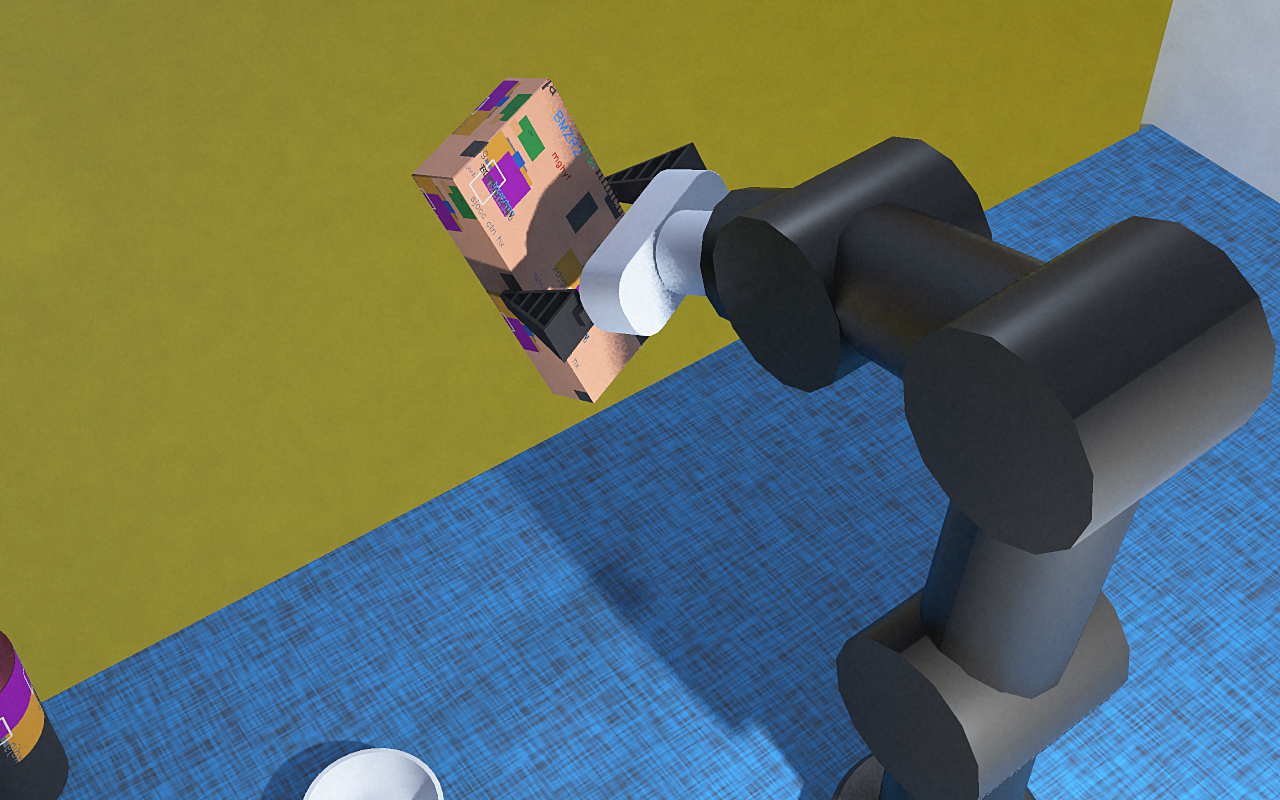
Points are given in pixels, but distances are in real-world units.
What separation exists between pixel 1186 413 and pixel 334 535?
154.2 centimetres

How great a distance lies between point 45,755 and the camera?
92.5 centimetres

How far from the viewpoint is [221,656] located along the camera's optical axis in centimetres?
102.4

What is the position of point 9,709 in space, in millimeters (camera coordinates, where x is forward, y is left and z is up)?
(879, 349, -171)

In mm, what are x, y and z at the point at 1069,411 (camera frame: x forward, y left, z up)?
(557, -151, -4)

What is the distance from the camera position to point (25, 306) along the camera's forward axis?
2305 mm

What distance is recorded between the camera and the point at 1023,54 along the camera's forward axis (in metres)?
2.737

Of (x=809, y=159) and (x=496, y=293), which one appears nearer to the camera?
(x=496, y=293)

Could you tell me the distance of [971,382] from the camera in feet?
1.949

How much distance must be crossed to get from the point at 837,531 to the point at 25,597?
1.232 m

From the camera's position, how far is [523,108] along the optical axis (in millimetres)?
898

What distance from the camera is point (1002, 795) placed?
80.3 centimetres

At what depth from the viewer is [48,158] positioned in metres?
2.551

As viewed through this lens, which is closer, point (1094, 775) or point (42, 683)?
point (1094, 775)

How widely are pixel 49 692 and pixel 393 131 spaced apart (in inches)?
44.09

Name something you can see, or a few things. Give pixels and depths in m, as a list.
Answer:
- box [530, 218]: 0.914 m

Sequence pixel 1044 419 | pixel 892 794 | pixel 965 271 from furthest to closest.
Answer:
pixel 892 794, pixel 965 271, pixel 1044 419
